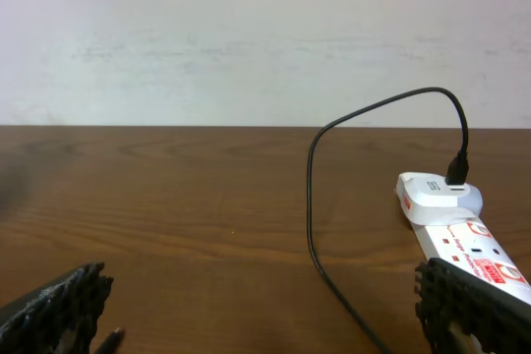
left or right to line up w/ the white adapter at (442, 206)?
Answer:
right
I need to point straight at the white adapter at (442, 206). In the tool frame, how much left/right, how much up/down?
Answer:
0.181 meters right and 0.085 meters down
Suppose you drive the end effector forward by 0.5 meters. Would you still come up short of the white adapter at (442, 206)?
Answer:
no
